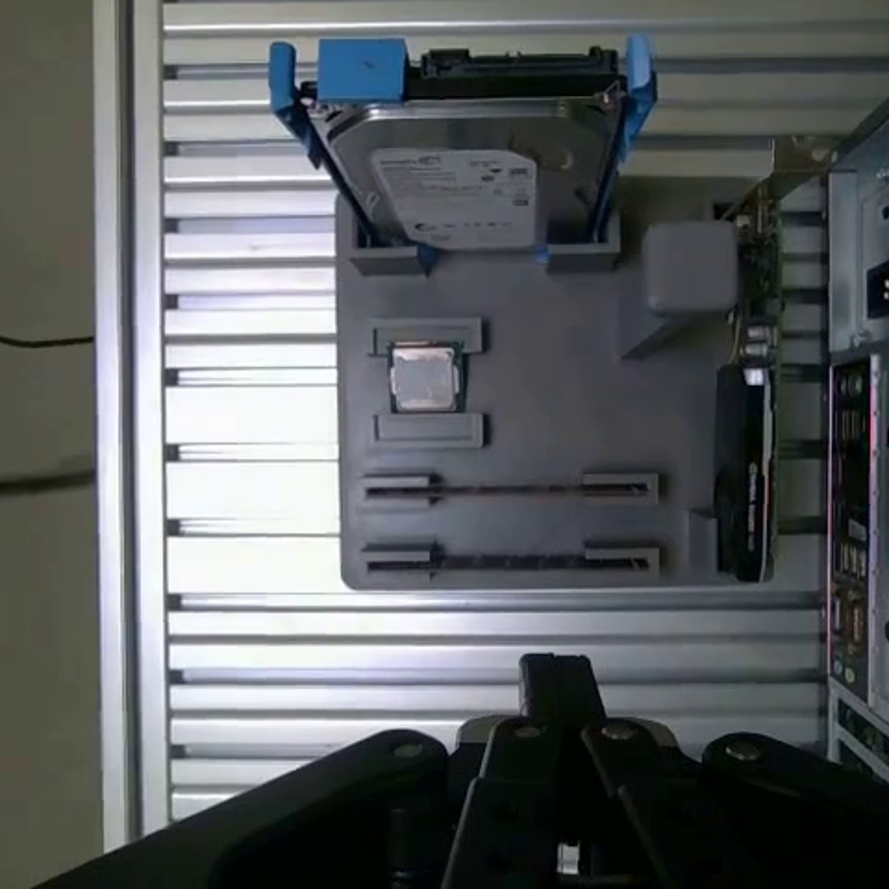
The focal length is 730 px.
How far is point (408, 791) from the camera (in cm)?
10.1
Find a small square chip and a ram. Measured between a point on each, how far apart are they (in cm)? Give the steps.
Small square chip: at (421, 376), depth ~ 36.2 cm
Ram: at (513, 486), depth ~ 37.0 cm
Gap across the image ~ 7.1 cm
Depth gap = 37.0 - 36.2 = 0.8 cm
Distance = sqrt(gap across the image**2 + depth gap**2) = sqrt(7.1**2 + 0.8**2) = 7.1 cm
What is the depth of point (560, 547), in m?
0.370
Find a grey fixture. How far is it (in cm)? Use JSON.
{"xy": [523, 417], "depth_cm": 37.0}
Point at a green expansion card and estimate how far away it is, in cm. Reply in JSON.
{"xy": [745, 465], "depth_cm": 29.8}
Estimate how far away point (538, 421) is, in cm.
36.9
